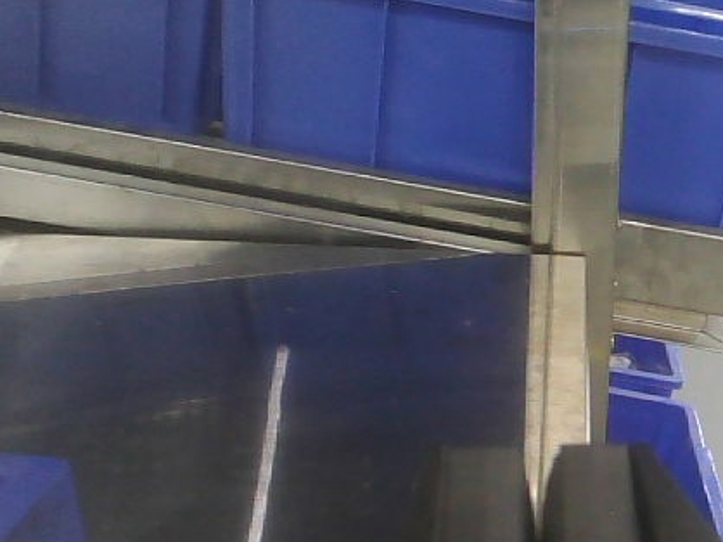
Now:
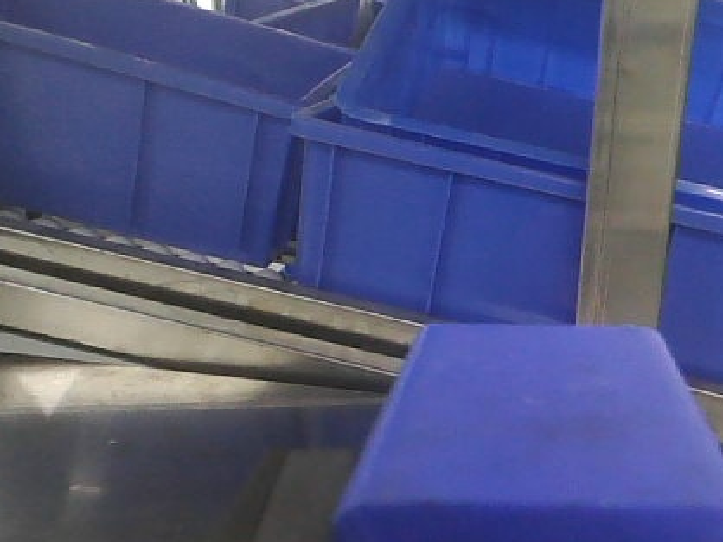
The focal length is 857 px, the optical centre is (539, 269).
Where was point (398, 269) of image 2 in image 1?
[338, 118]
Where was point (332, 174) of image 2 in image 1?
[256, 11]
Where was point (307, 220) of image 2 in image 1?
[232, 68]
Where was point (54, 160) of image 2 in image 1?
out of view
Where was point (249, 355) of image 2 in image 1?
[179, 216]
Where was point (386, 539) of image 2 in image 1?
moved
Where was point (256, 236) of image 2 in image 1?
[180, 99]
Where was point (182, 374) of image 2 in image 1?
[105, 237]
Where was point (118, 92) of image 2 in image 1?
out of view
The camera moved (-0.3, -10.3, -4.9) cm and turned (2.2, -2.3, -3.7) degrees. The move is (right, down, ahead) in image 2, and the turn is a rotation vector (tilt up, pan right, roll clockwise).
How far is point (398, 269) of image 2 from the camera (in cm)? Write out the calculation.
Same point in image 1: (338, 118)
Lens distortion: small
Corrected for the turn = (338, 118) rotated by (-2.2, 2.3, 3.7) degrees = (384, 141)
Parallax in y = 141 − 269 = -128 px
Pixels from centre = 141 − 269 = -128 px
Depth = (focal length × move down − pixels from centre × move ahead) ÷ parallax = (857 × (-10.3) − (-128) × (-4.9)) ÷ (-128) = (-8827.1 − 627.2) ÷ (-128) = -9454.3 ÷ (-128) = 73.9 cm
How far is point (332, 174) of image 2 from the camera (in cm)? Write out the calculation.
Same point in image 1: (256, 11)
Lens distortion: small
Corrected for the turn = (256, 11) rotated by (-2.2, 2.3, 3.7) degrees = (312, 33)
Parallax in y = 33 − 174 = -141 px
Pixels from centre = 33 − 269 = -236 px
Depth = (focal length × move down − pixels from centre × move ahead) ÷ parallax = (857 × (-10.3) − (-236) × (-4.9)) ÷ (-141) = (-8827.1 − 1156.4) ÷ (-141) = -9983.5 ÷ (-141) = 70.8 cm
